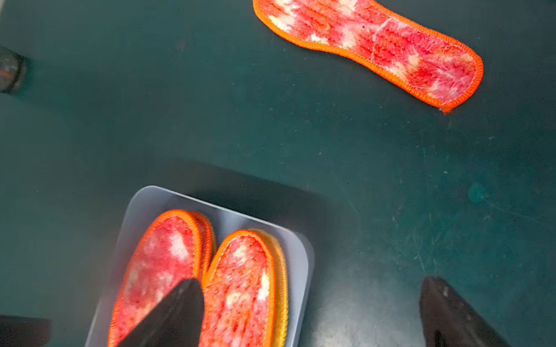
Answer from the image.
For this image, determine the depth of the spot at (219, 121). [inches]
Depth: 12.6 in.
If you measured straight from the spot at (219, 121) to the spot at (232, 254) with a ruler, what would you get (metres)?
Close to 0.132 m.
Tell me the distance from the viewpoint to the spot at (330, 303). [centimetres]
The camera is 25.5 cm from the spot at (330, 303).
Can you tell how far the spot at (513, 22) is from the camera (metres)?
The depth is 0.218 m.
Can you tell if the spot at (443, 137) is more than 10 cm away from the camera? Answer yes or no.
yes
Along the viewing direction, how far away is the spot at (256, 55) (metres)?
0.313 m or so.
